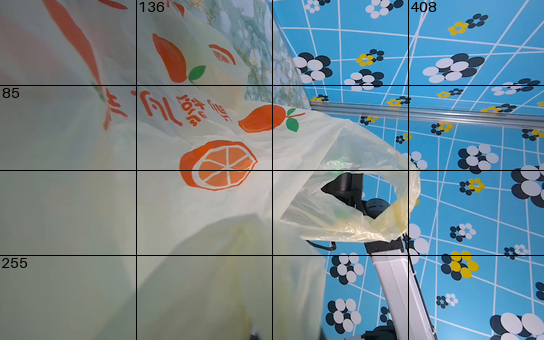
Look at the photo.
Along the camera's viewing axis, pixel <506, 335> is 60.1 cm out.
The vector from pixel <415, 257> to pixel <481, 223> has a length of 23.0 cm.
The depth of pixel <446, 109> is 73.3 cm.
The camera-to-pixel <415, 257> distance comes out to 72.1 cm.
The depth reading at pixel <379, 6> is 45.4 cm.
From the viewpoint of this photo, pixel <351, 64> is 65.9 cm away.
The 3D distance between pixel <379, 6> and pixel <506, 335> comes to 90.9 cm.
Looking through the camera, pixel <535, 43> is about 42.8 cm away.
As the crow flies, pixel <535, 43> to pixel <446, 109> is 31.3 cm.
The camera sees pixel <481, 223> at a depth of 66.4 cm.
